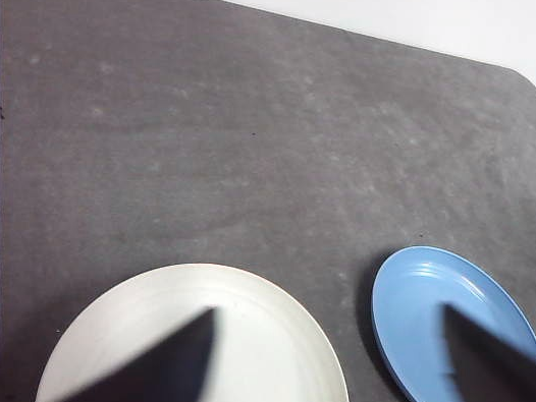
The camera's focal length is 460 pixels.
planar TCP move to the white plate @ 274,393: left 4.3 cm and down 18.0 cm
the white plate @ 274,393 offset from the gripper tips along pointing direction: 16.9 cm
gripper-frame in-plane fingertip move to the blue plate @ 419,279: right 9.2 cm and down 17.2 cm
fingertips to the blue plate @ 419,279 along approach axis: 32.5 cm
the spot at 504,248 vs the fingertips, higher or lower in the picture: higher
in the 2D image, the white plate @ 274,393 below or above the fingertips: below
